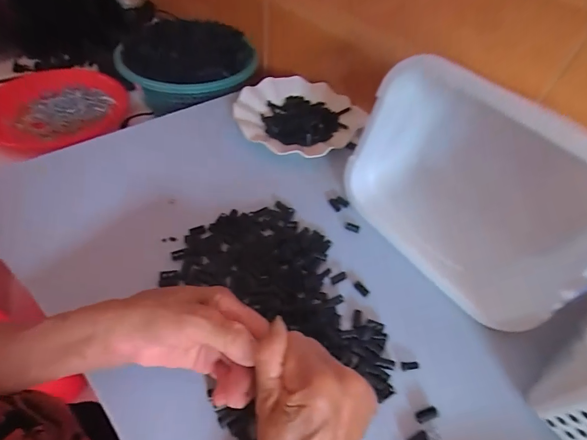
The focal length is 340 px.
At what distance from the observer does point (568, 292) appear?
11.06 inches

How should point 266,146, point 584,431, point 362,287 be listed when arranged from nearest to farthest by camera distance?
point 584,431 < point 362,287 < point 266,146

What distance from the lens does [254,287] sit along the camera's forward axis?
0.350m

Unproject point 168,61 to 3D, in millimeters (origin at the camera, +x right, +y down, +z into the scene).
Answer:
(-212, -269, 576)

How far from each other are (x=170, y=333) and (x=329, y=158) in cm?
30.6

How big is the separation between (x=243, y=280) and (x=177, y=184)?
0.922 ft

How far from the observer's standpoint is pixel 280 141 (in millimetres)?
493

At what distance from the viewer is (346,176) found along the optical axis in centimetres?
41.5

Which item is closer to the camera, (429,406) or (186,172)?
(429,406)

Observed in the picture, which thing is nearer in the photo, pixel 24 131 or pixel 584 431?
pixel 584 431

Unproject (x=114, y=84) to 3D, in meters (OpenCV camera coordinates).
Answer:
(-0.352, -0.267, 0.668)

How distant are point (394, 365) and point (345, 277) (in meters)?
0.097

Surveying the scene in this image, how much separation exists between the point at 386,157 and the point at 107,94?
0.561m

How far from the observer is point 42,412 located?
0.349 metres

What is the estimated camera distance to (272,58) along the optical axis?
0.773 metres

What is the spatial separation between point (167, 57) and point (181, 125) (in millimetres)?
145

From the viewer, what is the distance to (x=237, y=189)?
0.545 meters

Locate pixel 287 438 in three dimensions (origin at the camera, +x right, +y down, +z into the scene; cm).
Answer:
(-0.3, 12.8, 20.0)

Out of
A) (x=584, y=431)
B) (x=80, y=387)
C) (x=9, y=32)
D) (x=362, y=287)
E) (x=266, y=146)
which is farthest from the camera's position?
(x=9, y=32)

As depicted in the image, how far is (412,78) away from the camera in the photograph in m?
0.327

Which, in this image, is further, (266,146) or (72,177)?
(72,177)

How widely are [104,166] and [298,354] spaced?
1.585ft

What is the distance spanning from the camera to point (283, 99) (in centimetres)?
55.2
